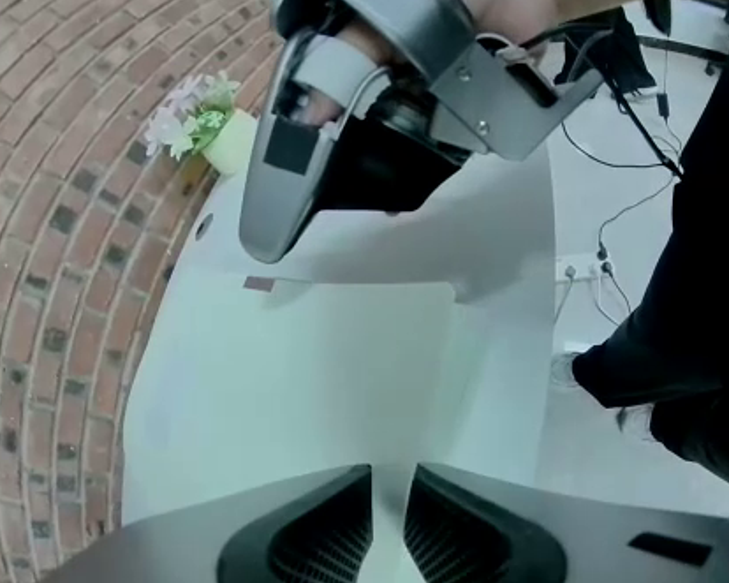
Estimate the distance from the camera to the point at (x=323, y=275). Use centimetres.
About 24.9 cm
distance camera the point at (x=458, y=427)
Use centimetres.
About 13.8 cm
The point at (x=377, y=252) or the point at (x=220, y=240), which one's closer?
The point at (x=377, y=252)
Tell me the distance between the camera and the point at (x=187, y=485). Use centimetres.
About 22.3 cm
Estimate depth: the point at (x=548, y=471). Use centimetres.
About 55.7 cm
What is the distance between the camera and the point at (x=335, y=560), in centimetres?
About 6.7 cm
